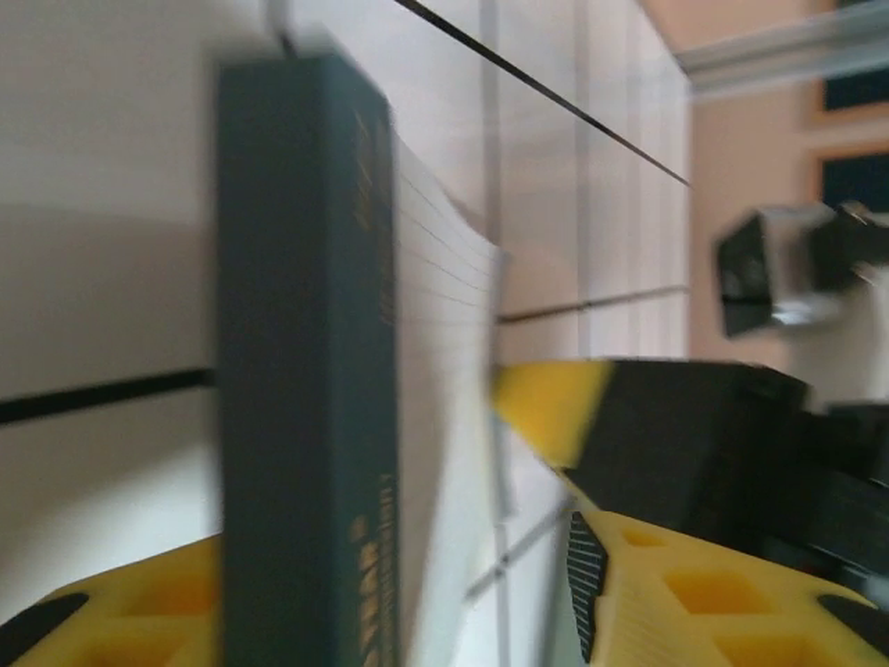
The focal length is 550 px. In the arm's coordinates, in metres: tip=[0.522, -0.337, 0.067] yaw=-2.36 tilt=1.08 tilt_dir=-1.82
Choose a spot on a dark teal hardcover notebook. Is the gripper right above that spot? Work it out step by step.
Dark teal hardcover notebook: at (306, 388)
Where the gripper would land: (250, 491)
Error right in the image ≈ -0.050 m (measured parallel to the ground, though from here the point appears right of the landing spot)
Error up in the image ≈ 0.030 m
Image right, in the arm's axes = (cos(yaw), sin(yaw)) = (cos(-2.36), sin(-2.36)) = (-0.710, -0.704)
Image up, in the arm's axes = (-sin(yaw), cos(yaw)) = (0.704, -0.710)
Move = error right * image right + error up * image up = -0.050 * (-0.710, -0.704) + 0.030 * (0.704, -0.710) = (0.057, 0.014) m
New position = tip + move = (0.522, -0.337) + (0.057, 0.014) = (0.579, -0.323) m
Distance to move = sqrt(0.057^2 + 0.014^2) = 0.059 m
Lined up (within 0.02 m)? 0.059 >= 0.02, so no
